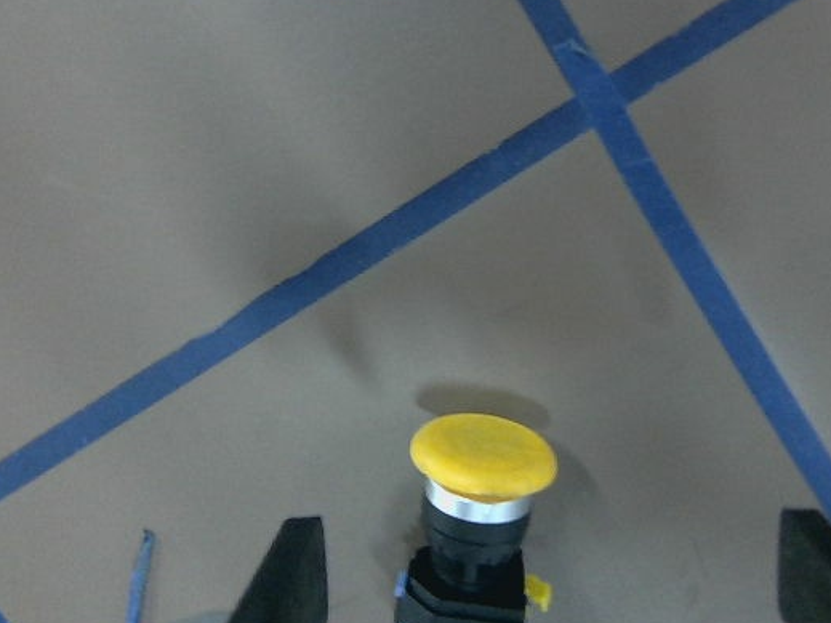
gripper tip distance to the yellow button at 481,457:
3.3 cm.
